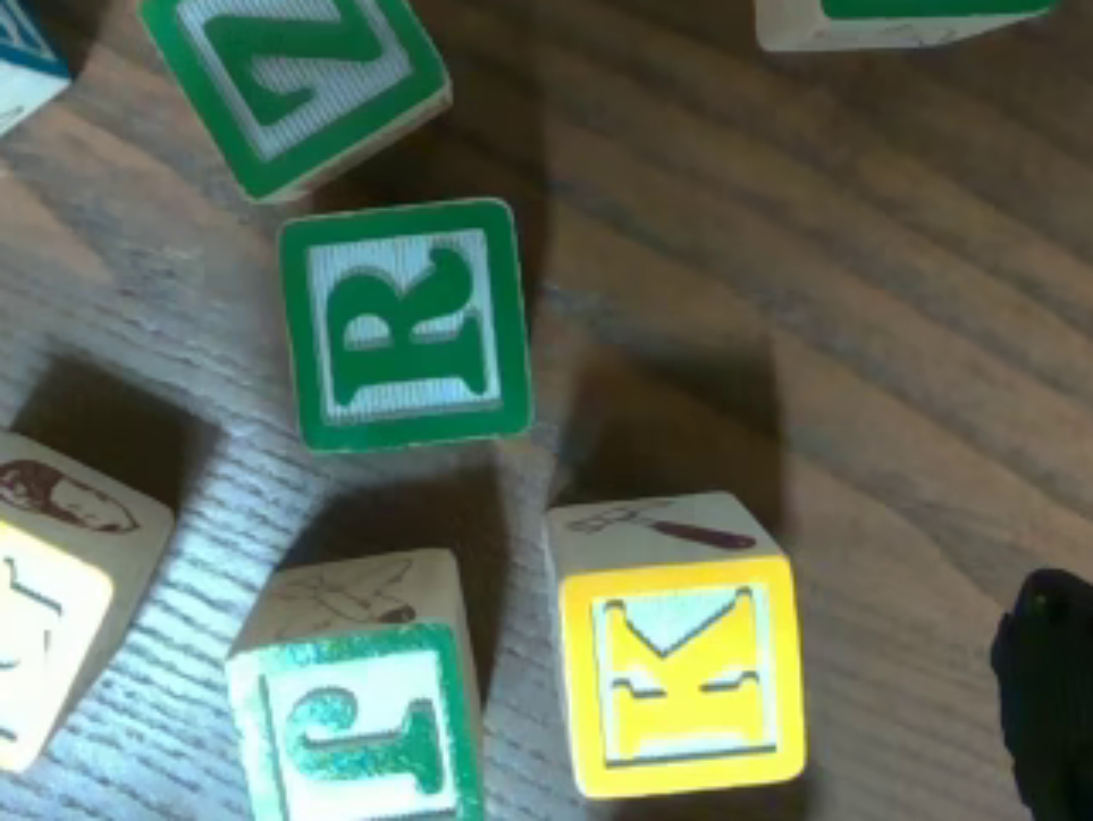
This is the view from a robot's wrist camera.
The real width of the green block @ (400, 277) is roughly 1.2 inches.
